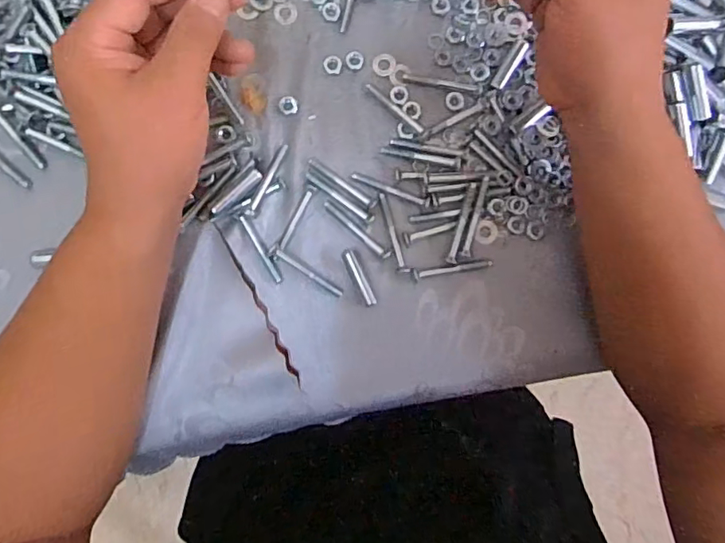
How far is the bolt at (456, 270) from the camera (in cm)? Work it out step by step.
Edge pixels: (412, 275), (493, 262)
Physical span: about 5.5 cm
Span in the image = sqrt((493 - 412)^2 + (275 - 262)^2) = 82 px
Focal length: about 540 px
Distance from the camera = focal length * physical span / span in the image = 540 * 5.5 / 82 = 36.2 cm
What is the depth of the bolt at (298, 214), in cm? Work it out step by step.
Edge pixels: (311, 186), (280, 249)
Physical span: about 4.7 cm
Span in the image = sqrt((311 - 280)^2 + (249 - 186)^2) = 70 px
Distance from the camera = focal length * physical span / span in the image = 540 * 4.7 / 70 = 36.3 cm
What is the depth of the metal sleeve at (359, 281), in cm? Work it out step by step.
Edge pixels: (346, 249), (372, 306)
Physical span: about 4.2 cm
Span in the image = sqrt((372 - 346)^2 + (306 - 249)^2) = 63 px
Distance from the camera = focal length * physical span / span in the image = 540 * 4.2 / 63 = 36.0 cm
